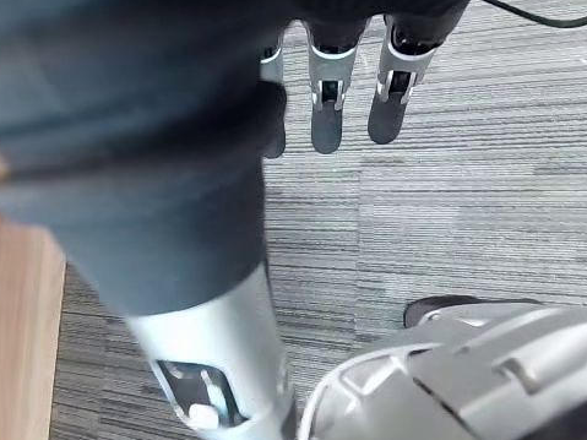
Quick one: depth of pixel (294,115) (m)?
0.638
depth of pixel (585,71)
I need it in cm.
52.6
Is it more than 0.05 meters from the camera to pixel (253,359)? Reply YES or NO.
YES.
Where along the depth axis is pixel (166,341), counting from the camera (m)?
0.057
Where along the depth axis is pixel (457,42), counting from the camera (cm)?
57.8
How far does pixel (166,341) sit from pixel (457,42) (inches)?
25.6
